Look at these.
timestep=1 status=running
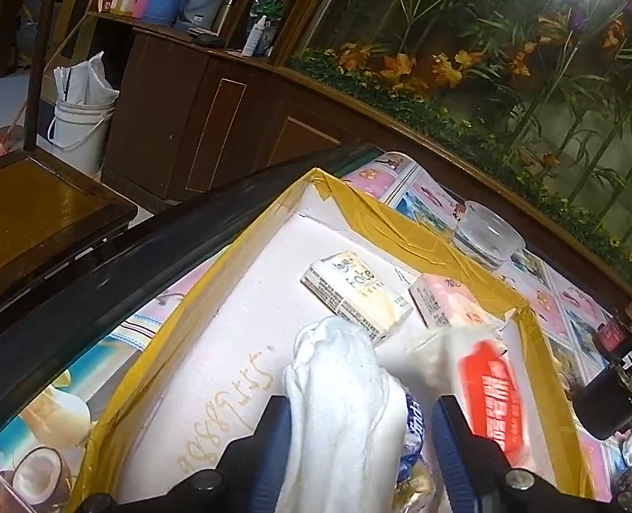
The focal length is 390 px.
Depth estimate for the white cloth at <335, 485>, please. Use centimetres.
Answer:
The image puts the white cloth at <335, 485> at a depth of 9.8 centimeters.
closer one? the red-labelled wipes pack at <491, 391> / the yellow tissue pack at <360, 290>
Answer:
Between the red-labelled wipes pack at <491, 391> and the yellow tissue pack at <360, 290>, the one more in the foreground is the red-labelled wipes pack.
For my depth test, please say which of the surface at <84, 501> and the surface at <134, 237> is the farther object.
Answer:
Of the two, the surface at <84, 501> and the surface at <134, 237>, the farther is the surface at <134, 237>.
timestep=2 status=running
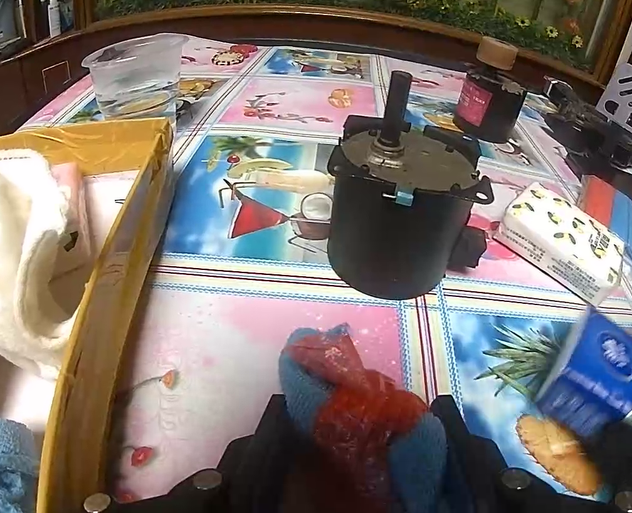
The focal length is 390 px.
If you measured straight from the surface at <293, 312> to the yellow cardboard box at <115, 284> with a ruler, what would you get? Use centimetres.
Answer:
Between the surface at <293, 312> and the yellow cardboard box at <115, 284>, the distance is 7.3 centimeters.
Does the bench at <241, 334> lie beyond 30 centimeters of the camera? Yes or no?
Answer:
no
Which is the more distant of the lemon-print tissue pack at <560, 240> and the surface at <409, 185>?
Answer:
Of the two, the lemon-print tissue pack at <560, 240> and the surface at <409, 185>, the farther is the lemon-print tissue pack at <560, 240>.
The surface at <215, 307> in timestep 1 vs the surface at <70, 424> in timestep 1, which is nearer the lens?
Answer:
When the surface at <215, 307> in timestep 1 and the surface at <70, 424> in timestep 1 are compared by distance to the camera, the closer is the surface at <70, 424> in timestep 1.
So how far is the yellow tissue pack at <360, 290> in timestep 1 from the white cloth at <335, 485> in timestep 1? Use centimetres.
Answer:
The estimated distance from the white cloth at <335, 485> in timestep 1 to the yellow tissue pack at <360, 290> in timestep 1 is 15.4 centimeters.
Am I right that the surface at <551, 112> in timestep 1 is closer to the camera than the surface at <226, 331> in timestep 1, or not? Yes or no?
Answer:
no
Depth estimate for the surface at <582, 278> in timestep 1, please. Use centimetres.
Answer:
From the lens, the surface at <582, 278> in timestep 1 is about 122.7 centimeters away.
